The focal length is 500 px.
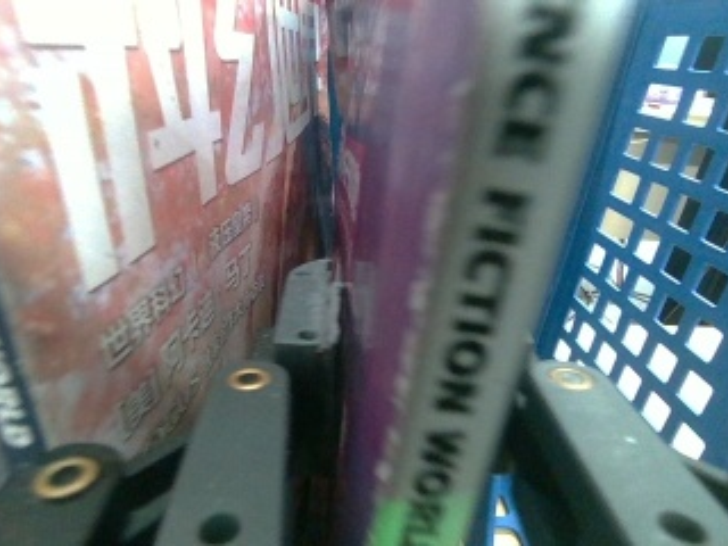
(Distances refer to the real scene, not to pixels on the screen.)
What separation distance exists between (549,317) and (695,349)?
0.095 meters

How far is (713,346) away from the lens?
0.176 metres

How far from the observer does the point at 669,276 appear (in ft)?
0.650

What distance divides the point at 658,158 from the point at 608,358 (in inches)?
3.51

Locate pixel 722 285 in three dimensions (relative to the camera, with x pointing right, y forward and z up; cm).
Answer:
(12.2, 17.6, -0.4)

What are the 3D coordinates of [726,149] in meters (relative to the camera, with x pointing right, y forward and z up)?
(0.122, 0.174, 0.042)

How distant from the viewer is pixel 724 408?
0.550ft

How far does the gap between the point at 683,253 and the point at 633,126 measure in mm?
63

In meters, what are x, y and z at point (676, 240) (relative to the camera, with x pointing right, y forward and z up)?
(0.117, 0.193, 0.012)

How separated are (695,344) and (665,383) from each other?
0.020 metres

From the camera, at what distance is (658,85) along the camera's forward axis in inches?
8.30

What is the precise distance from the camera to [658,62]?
21.4 cm

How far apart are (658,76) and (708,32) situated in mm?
23

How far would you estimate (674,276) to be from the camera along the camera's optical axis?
7.87 inches

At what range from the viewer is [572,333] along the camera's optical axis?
256mm

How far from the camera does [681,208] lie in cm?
19.5

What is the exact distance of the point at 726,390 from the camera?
167 mm
